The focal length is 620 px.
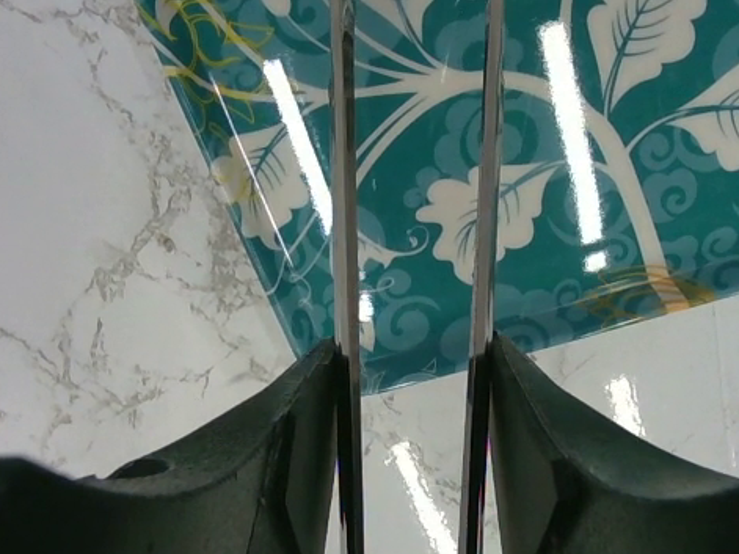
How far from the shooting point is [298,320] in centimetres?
24.1

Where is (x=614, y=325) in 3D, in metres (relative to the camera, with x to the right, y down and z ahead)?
(0.095, 0.019, 0.233)

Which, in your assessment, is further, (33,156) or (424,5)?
(33,156)

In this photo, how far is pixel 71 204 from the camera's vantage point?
233mm

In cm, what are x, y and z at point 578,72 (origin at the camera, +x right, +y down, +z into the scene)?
(7.1, -7.0, 20.4)

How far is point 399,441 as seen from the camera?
280 millimetres

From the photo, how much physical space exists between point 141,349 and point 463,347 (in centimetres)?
13.2

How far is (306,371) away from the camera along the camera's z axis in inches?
4.76

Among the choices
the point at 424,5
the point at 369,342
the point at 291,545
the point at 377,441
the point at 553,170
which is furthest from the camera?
the point at 377,441

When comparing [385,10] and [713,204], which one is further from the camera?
[713,204]

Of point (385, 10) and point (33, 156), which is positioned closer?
point (385, 10)

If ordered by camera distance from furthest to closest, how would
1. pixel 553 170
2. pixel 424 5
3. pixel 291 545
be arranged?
pixel 553 170 > pixel 424 5 > pixel 291 545

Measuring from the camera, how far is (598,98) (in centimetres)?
20.8

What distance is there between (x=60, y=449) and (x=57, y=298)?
0.077 meters

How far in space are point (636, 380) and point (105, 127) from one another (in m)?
0.236

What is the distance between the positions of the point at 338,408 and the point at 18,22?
17.0 centimetres

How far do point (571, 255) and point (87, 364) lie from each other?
7.95 inches

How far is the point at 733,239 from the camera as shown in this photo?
9.10 inches

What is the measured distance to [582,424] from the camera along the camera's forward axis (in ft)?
0.295

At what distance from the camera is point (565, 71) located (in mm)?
204

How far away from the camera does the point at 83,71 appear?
213 millimetres

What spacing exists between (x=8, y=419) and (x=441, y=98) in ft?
0.746

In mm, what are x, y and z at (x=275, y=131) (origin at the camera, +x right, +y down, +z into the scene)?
(-32, -50, 216)
